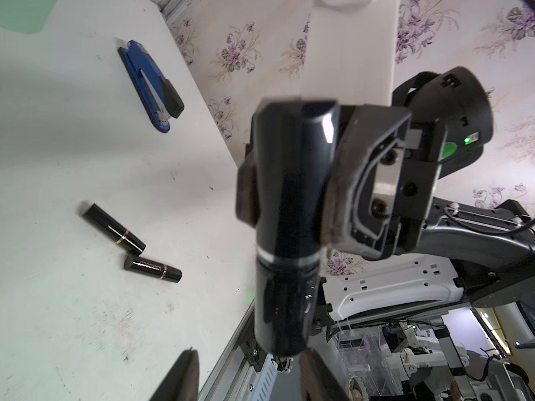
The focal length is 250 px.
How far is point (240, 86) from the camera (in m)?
0.744
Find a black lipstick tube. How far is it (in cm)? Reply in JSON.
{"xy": [99, 217], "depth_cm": 29.7}
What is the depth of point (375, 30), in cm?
11.5
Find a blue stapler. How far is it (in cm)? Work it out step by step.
Location: (162, 102)
Endpoints: (137, 92), (165, 78)
Size in pixels = √((165 − 137)² + (92 − 78)²) = 31 px
Real size ≈ 5.9 cm
Depth = focal length × real size ÷ size in pixels = 250 × 5.9 ÷ 31 = 47.6 cm
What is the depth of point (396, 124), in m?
0.100
